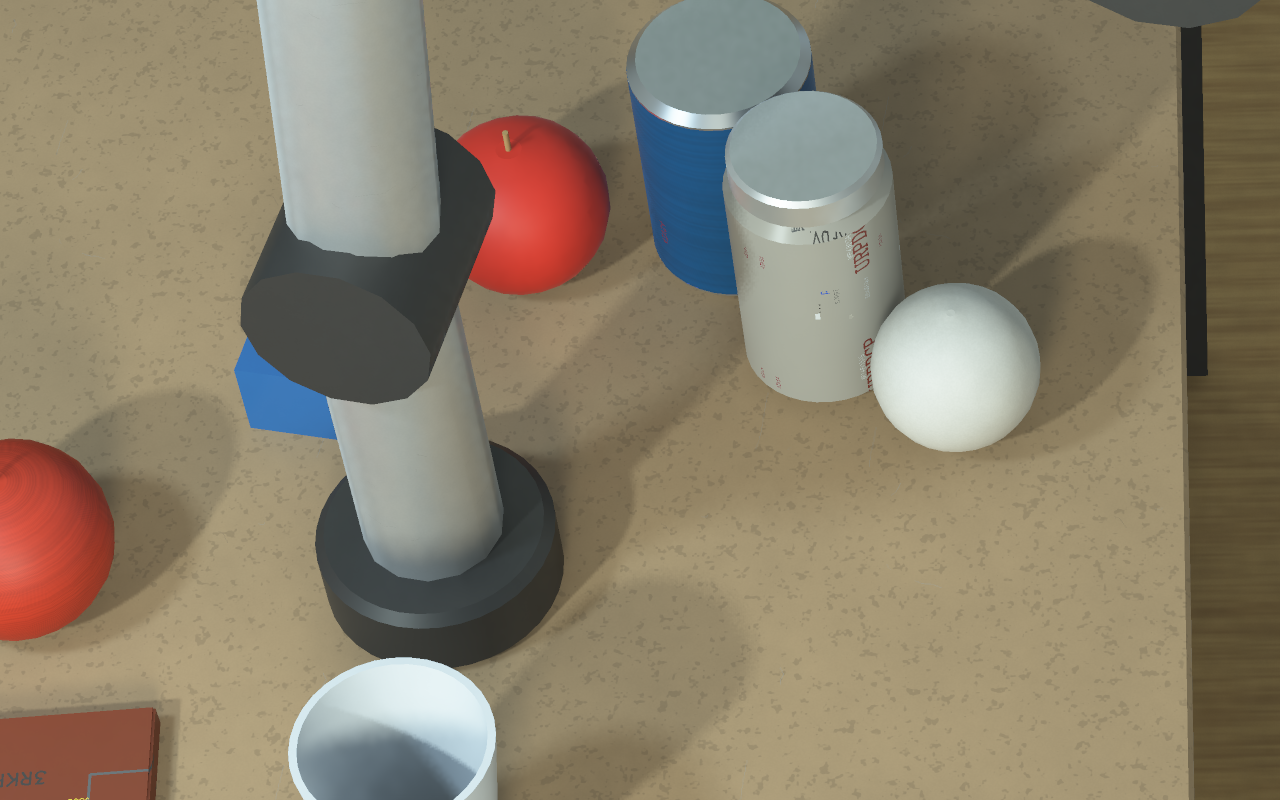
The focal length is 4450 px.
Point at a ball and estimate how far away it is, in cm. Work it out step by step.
Location: (955, 367)
Edges: (870, 367), (1040, 367)
Apparent span = 1040 - 870 = 170 px
Actual span: about 6.6 cm
Distance from the camera = focal length * actual span / apparent span = 4450 * 6.6 / 170 = 172.8 cm
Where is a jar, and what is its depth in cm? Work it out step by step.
Location: (812, 242)
Edges: (733, 258), (898, 234)
Apparent span = sqrt((898 - 733)^2 + (258 - 234)^2) = 167 px
Actual span: about 6.5 cm
Distance from the camera = focal length * actual span / apparent span = 4450 * 6.5 / 167 = 173.2 cm
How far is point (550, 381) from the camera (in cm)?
181.2
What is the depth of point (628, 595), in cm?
174.0
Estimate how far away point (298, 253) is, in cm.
156.4
